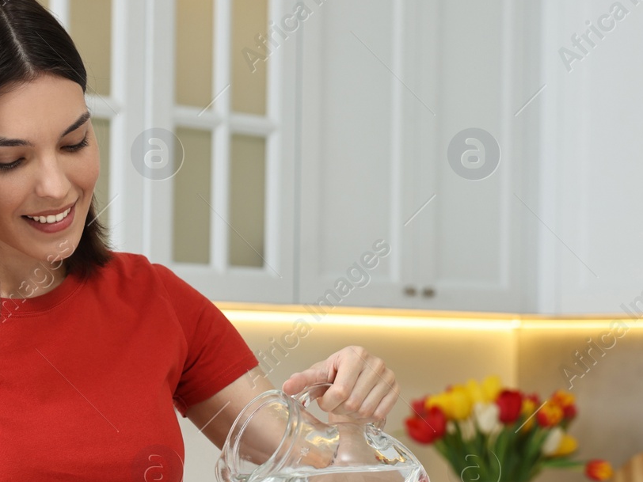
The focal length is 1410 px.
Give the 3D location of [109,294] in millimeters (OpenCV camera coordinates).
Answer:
(-238, 60, 1580)

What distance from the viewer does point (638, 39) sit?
3.08 meters

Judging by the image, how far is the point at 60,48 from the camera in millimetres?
1467

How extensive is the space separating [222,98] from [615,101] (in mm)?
939

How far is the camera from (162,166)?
2583 mm

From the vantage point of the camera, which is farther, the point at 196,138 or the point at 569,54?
the point at 569,54

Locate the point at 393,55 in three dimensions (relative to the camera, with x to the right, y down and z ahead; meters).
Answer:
(0.15, -0.39, 2.99)

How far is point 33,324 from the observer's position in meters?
1.48

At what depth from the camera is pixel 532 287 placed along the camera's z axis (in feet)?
10.7

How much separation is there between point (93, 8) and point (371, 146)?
70 cm

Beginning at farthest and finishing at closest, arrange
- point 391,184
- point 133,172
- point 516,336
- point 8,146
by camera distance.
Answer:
point 516,336
point 391,184
point 133,172
point 8,146

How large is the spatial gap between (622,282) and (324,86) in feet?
2.62

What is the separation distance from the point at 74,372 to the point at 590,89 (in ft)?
6.46

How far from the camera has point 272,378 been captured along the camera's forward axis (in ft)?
10.2

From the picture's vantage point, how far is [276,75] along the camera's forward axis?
279 cm

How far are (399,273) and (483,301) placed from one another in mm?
266

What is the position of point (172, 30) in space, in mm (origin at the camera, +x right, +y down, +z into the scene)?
(-274, -385, 2608)

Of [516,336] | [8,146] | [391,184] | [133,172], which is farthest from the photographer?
[516,336]

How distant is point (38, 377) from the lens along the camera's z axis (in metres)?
1.45

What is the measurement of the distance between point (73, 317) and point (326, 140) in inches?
55.9

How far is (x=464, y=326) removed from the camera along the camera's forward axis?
11.5ft

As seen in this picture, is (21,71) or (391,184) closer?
(21,71)
